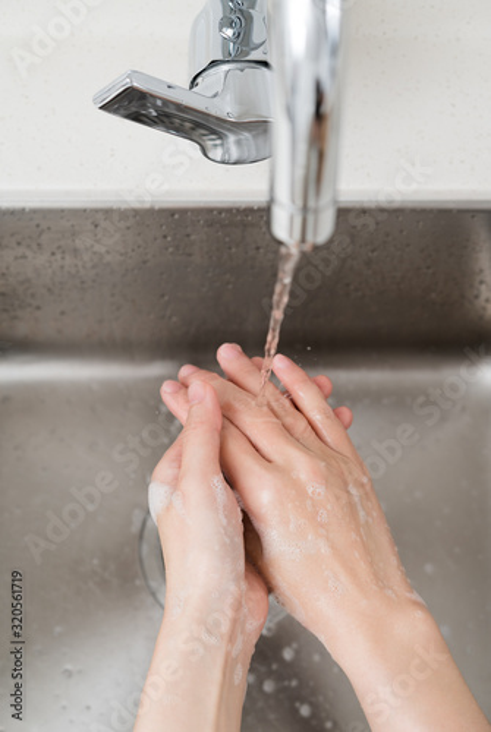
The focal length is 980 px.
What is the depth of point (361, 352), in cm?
65.3
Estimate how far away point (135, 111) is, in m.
0.494
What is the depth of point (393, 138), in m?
0.577
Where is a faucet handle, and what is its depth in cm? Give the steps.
Location: (202, 109)
Edges: (96, 94), (271, 119)
Size in pixels = sqrt((271 - 96)^2 + (119 - 94)^2) = 177 px
Physical size ≈ 9.1 cm
Distance from the camera = focal length * physical size / size in pixels = 980 * 9.1 / 177 = 50.4 cm
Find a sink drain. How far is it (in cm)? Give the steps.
Location: (159, 573)
Edges: (139, 551), (276, 625)
Size in pixels = sqrt((276 - 139)^2 + (625 - 551)^2) = 156 px
Physical size ≈ 9.3 cm
Distance from the camera = focal length * physical size / size in pixels = 980 * 9.3 / 156 = 58.4 cm
